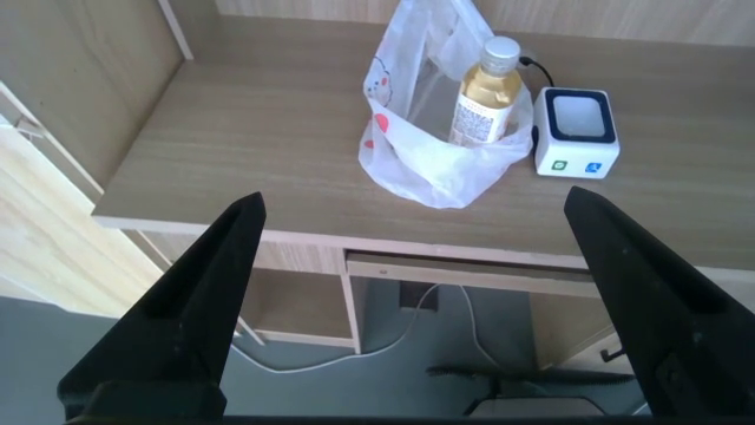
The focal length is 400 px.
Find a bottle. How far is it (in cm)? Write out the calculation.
Position in the image: (491, 83)
Endpoints: (461, 83), (513, 102)
Size in pixels = √((513 − 461)² + (102 − 83)²) = 55 px
Physical size ≈ 6.0 cm
Depth = focal length × physical size ÷ size in pixels = 400 × 6.0 ÷ 55 = 43.6 cm
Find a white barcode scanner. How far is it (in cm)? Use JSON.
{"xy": [575, 137], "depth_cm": 49.5}
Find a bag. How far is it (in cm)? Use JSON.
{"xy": [439, 172], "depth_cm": 45.2}
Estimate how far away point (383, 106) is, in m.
0.525
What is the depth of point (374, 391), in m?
1.021
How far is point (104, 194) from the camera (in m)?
0.503
